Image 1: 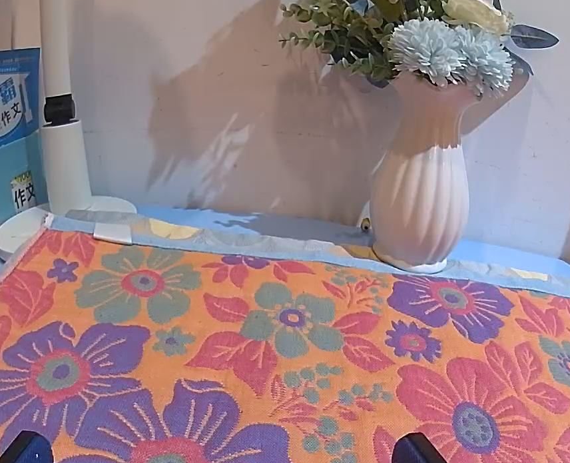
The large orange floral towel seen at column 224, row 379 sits 0.204 m from the camera.
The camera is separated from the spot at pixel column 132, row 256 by 0.317 m.
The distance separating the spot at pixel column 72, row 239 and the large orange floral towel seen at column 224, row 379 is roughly 0.203 m.
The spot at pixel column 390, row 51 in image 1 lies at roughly 0.295 m from the camera.
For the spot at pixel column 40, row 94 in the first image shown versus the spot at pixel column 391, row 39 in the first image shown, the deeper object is the spot at pixel column 40, row 94 in the first image shown.
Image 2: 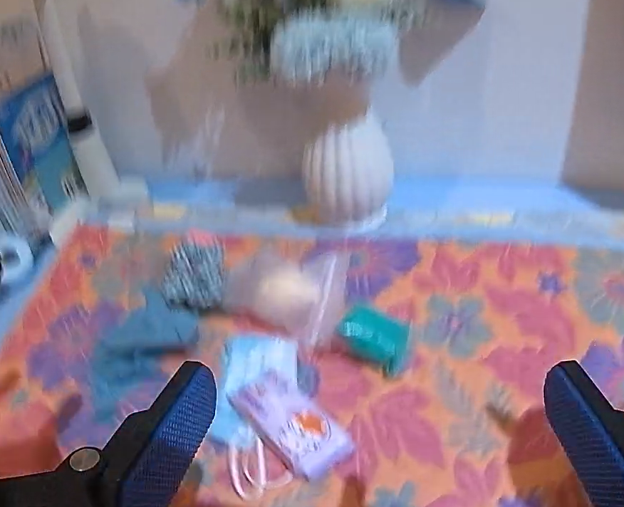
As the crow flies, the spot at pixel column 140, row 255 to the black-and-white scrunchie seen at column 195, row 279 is 0.141 m.
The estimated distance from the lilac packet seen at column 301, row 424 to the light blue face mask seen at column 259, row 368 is 0.064 m.
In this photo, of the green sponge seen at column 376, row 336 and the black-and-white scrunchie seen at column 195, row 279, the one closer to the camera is the green sponge.
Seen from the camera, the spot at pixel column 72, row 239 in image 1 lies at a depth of 0.318 m.
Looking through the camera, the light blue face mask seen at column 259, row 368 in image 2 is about 0.313 m away.
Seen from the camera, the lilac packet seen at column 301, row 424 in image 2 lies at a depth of 0.263 m.
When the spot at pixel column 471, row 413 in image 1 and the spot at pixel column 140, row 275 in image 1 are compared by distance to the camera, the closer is the spot at pixel column 471, row 413 in image 1.
